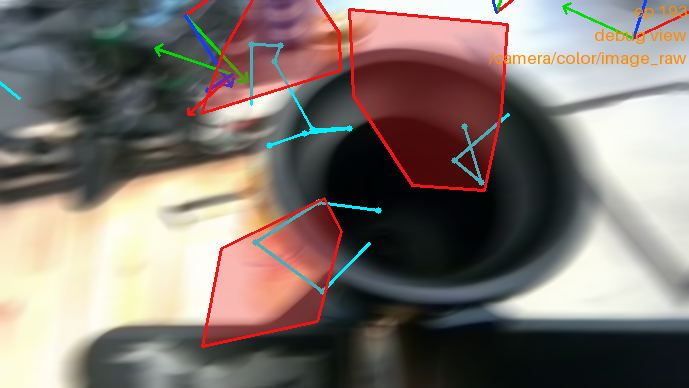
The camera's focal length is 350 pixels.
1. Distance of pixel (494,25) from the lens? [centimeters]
245.2 cm.
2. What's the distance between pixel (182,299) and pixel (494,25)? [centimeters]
270.1 cm.
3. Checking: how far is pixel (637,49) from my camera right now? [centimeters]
223.9 cm.
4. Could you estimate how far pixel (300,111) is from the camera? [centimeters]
6.9 cm.
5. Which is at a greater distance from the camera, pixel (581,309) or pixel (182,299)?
Pixel (581,309).
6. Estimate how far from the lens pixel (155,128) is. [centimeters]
39.0 cm.
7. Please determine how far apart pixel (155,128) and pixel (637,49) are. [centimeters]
294.3 cm.
